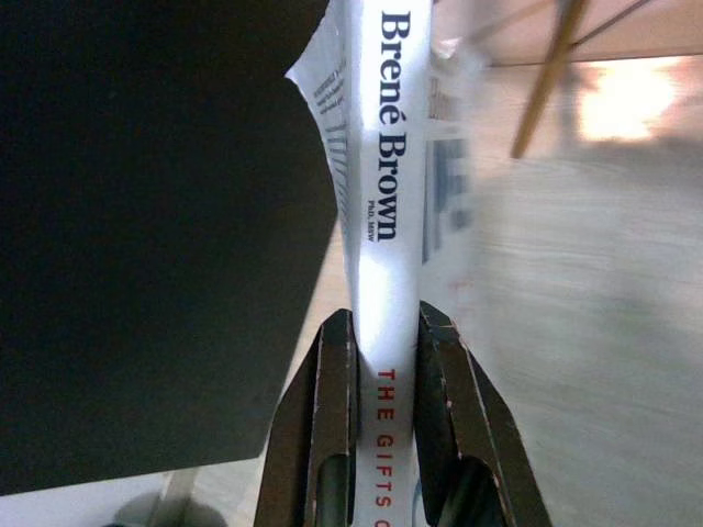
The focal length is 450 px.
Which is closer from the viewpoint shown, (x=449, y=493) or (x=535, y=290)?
(x=449, y=493)

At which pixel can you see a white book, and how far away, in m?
(385, 166), 0.079 m

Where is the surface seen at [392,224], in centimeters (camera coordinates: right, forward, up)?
(0.7, 8.2, 0.7)

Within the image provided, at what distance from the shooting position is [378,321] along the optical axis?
8.5cm

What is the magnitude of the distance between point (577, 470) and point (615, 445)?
0.062 meters

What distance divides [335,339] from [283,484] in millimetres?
29

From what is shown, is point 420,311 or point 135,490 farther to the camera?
point 135,490

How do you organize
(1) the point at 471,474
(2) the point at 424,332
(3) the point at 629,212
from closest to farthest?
1. (1) the point at 471,474
2. (2) the point at 424,332
3. (3) the point at 629,212

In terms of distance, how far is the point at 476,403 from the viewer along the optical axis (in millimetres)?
72

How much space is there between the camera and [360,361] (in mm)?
88

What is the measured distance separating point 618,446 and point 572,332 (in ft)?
0.546

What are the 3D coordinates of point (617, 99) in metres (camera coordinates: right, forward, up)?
(0.461, 0.773, 0.282)

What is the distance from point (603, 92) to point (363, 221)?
0.882 metres

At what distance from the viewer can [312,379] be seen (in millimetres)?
80

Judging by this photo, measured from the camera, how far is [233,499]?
86.1 cm

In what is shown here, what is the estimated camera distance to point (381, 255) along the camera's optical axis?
8.3 cm

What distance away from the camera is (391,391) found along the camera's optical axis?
0.298 feet

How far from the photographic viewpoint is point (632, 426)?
0.606 meters
